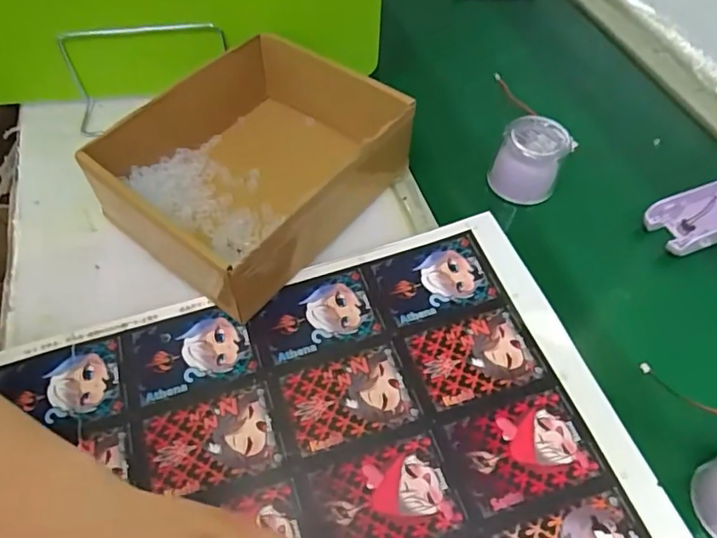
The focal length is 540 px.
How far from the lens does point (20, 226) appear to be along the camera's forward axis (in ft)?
1.455

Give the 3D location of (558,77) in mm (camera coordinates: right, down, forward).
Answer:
(229, -220, 636)

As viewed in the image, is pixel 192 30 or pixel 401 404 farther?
pixel 192 30

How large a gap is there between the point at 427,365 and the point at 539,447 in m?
0.086

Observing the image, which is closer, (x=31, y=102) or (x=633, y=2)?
(x=31, y=102)

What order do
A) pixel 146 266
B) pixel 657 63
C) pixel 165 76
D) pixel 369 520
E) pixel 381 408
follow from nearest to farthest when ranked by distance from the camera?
pixel 369 520 → pixel 381 408 → pixel 146 266 → pixel 165 76 → pixel 657 63

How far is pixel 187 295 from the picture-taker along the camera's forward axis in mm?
403

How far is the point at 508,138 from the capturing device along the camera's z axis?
0.477 meters

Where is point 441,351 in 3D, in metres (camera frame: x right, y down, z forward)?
(0.057, 0.058, 0.384)

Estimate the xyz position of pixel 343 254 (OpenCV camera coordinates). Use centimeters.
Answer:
(-1.3, -1.1, 43.3)

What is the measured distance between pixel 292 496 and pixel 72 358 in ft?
0.599

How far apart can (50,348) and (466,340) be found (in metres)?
0.294

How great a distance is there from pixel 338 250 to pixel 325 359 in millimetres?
96

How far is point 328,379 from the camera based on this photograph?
0.369 meters

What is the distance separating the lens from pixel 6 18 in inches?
18.21

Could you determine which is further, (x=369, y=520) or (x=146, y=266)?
(x=146, y=266)

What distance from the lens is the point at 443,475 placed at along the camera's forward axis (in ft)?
1.101

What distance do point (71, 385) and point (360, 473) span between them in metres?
0.204

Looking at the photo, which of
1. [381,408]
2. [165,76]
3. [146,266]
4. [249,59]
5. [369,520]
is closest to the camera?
[369,520]

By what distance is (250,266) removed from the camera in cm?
35.6

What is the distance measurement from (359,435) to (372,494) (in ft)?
0.118

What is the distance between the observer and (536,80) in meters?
0.629

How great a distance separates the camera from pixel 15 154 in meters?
0.497
